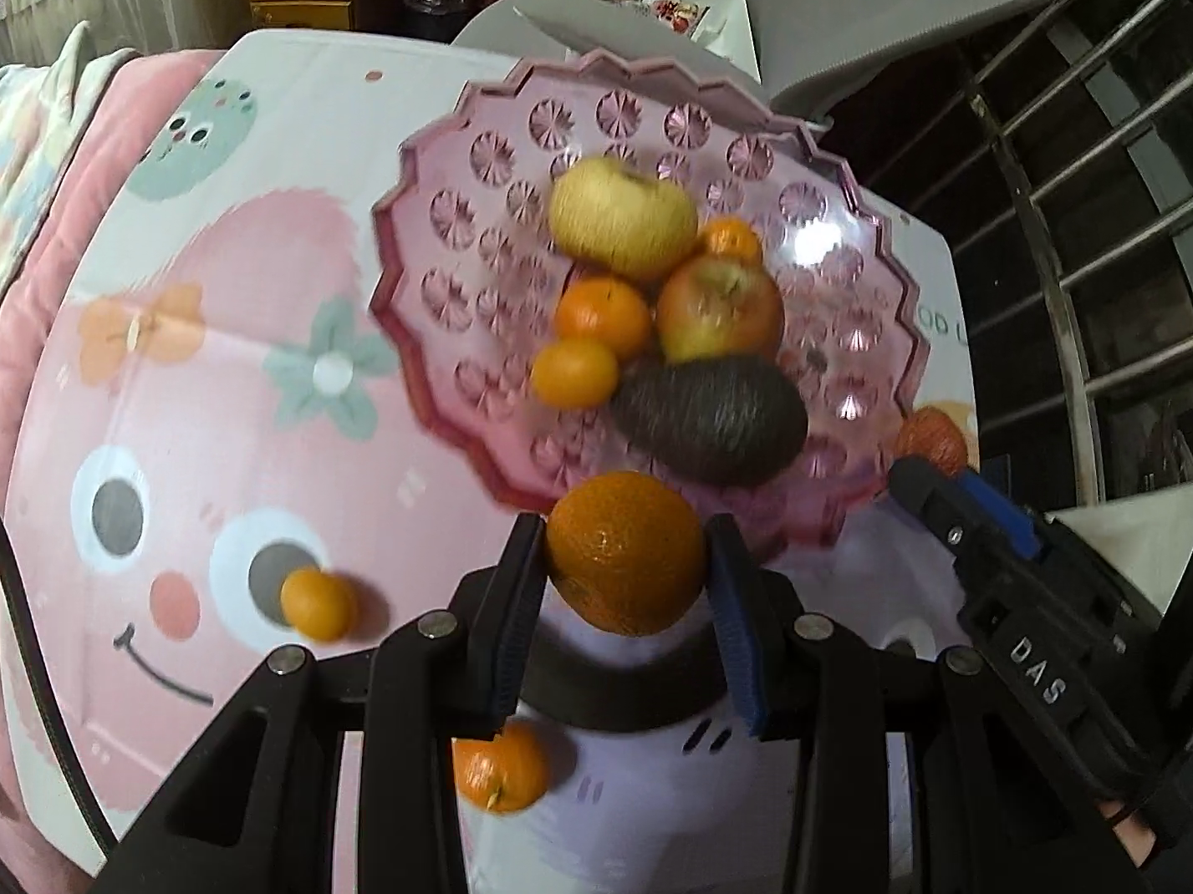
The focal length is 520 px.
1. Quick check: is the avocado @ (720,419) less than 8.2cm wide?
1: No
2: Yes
2
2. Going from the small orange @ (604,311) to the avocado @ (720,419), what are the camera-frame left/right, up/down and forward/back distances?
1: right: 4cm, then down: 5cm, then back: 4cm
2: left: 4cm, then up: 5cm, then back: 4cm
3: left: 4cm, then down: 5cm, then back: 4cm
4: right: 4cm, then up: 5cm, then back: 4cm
1
